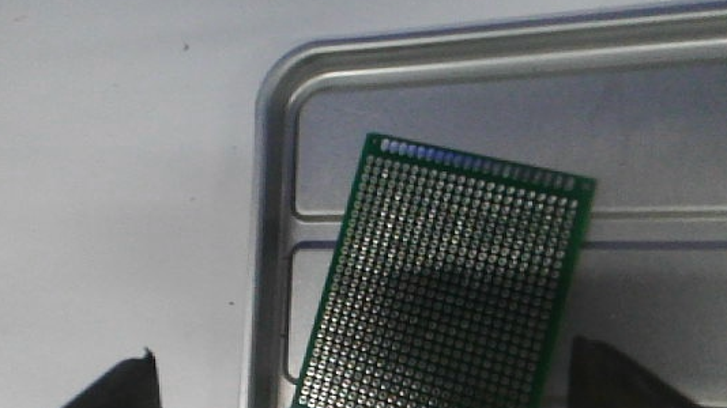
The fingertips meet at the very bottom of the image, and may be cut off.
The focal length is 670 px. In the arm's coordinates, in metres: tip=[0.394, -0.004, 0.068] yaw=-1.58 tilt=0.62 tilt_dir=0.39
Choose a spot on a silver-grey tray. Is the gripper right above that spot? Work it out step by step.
Silver-grey tray: at (665, 104)
Spot straight below the gripper: (426, 386)
Gap right in the picture ≈ 0.061 m
Gap up in the picture ≈ 0.068 m
Picture right, in the arm's axes = (cos(yaw), sin(yaw)) = (cos(-1.58), sin(-1.58)) = (-0.009, -1.000)
Picture up, in the arm's axes = (-sin(yaw), cos(yaw)) = (1.000, -0.009)
Move = gap right · picture right + gap up · picture up = 0.061 · (-0.009, -1.000) + 0.068 · (1.000, -0.009) = (0.067, -0.062) m
New position = tip + move = (0.394, -0.004) + (0.067, -0.062) = (0.461, -0.066) m
Length of the move = √(0.067² + (-0.062)²) = 0.091 m
Lined up (within 0.02 m)? 0.091 ≥ 0.02, so no
